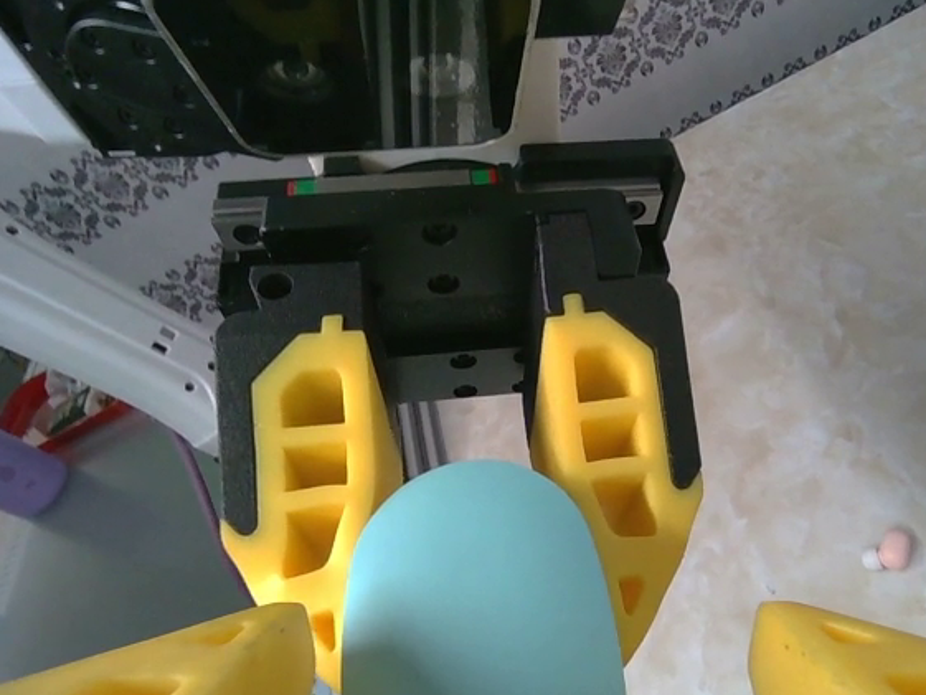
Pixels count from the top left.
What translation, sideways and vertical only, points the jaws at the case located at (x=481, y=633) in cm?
left by 0.7 cm, then up by 0.3 cm

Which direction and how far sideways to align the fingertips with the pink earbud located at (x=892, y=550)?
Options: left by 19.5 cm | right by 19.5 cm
right by 19.5 cm

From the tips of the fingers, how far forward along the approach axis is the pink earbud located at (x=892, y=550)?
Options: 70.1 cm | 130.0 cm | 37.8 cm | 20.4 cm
20.4 cm

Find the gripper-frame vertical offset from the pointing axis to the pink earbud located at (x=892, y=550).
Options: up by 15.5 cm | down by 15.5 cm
down by 15.5 cm

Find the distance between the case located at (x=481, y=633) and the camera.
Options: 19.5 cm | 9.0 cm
9.0 cm

